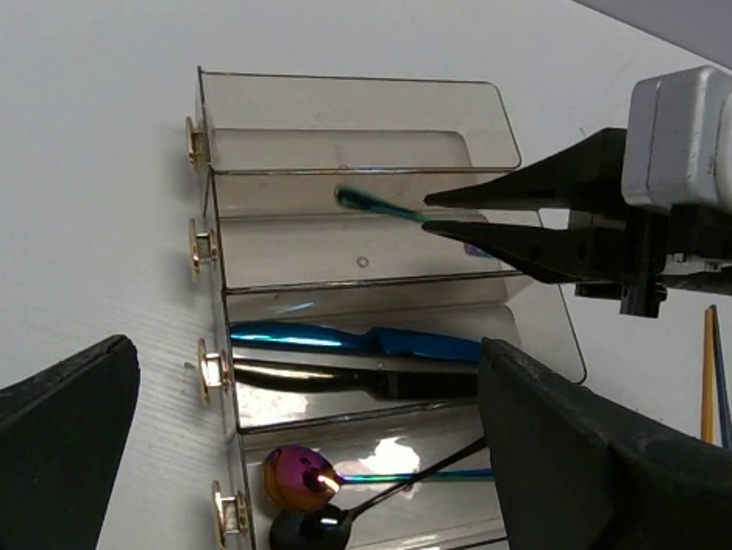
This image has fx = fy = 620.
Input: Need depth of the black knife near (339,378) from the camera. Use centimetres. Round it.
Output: 41 cm
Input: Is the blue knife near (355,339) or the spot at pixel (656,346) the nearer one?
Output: the blue knife near (355,339)
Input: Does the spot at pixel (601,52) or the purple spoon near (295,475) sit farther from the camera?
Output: the spot at pixel (601,52)
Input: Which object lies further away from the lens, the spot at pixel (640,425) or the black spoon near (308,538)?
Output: the black spoon near (308,538)
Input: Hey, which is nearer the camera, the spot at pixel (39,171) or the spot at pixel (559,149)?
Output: the spot at pixel (39,171)
